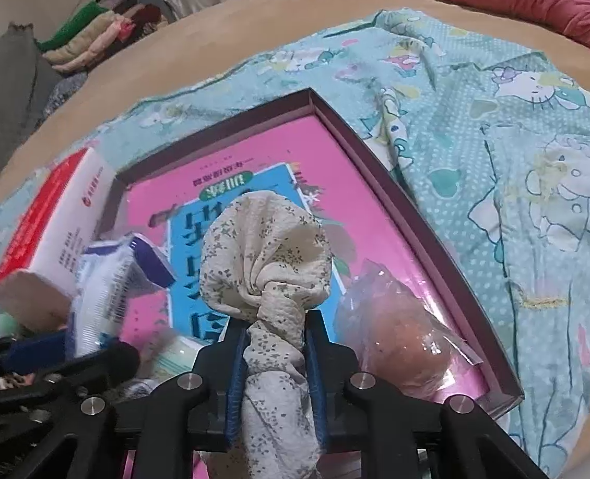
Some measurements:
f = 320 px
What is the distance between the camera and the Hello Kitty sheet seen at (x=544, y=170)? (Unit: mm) around 180mm
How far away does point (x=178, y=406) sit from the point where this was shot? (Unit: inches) around 2.6in
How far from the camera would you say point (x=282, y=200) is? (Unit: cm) around 11.7cm
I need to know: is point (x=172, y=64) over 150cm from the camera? nope
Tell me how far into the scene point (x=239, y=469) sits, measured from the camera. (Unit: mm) around 75mm
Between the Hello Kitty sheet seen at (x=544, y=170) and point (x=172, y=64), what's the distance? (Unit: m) around 0.775m
